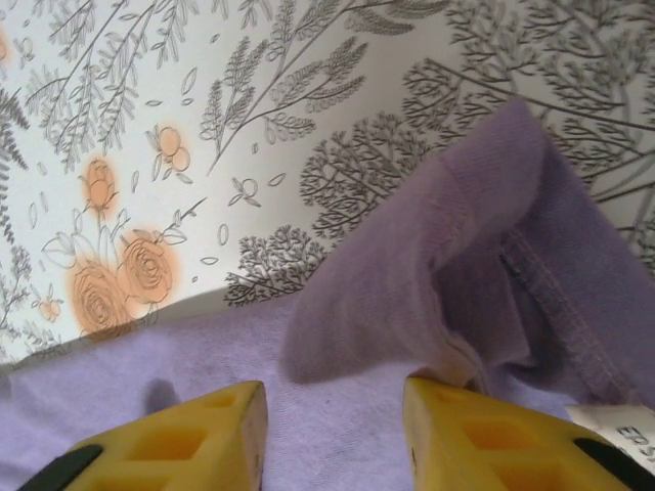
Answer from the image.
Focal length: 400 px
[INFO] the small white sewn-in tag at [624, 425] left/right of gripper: Right.
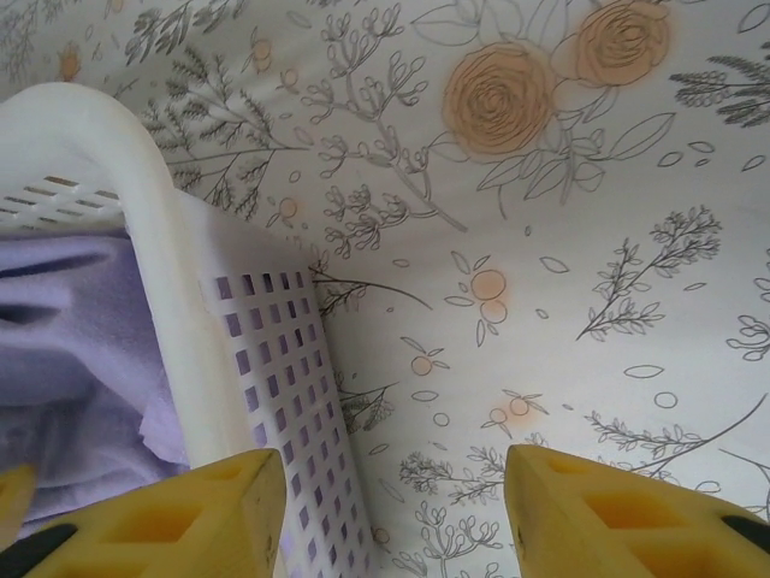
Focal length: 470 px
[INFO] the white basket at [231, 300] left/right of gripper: Left.
